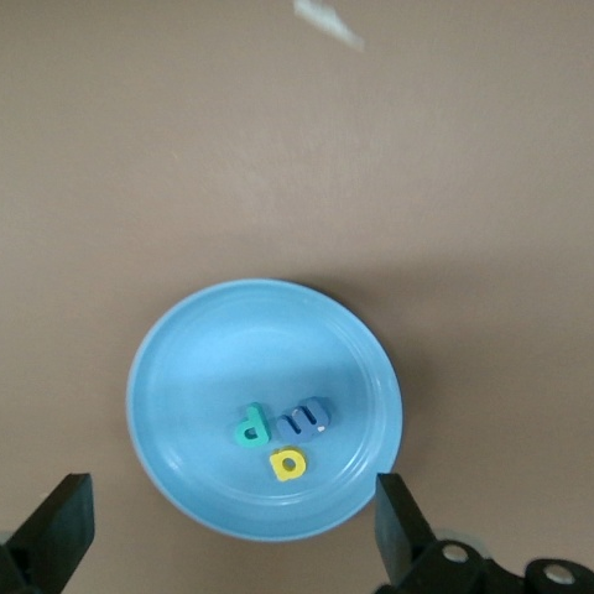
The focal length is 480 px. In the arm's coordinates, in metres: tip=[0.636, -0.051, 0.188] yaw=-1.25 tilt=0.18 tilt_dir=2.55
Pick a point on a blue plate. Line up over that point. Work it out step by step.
Blue plate: pixel (201, 373)
Spot straight below the gripper: (288, 336)
Gap right in the picture ≈ -0.065 m
Gap up in the picture ≈ -0.029 m
Picture right, in the arm's axes = (cos(yaw), sin(yaw)) = (cos(-1.25), sin(-1.25)) = (0.315, -0.949)
Picture up, in the arm's axes = (-sin(yaw), cos(yaw)) = (0.949, 0.315)
Move = gap right × picture right + gap up × picture up = -0.065 × (0.315, -0.949) + (-0.029) × (0.949, 0.315) = (-0.048, 0.053) m
Target = tip + move = (0.636, -0.051) + (-0.048, 0.053) = (0.588, 0.002) m
Distance to move = √((-0.048)² + 0.053²) = 0.072 m
Already lined up (within 0.02 m)? 0.072 ≥ 0.02, so no
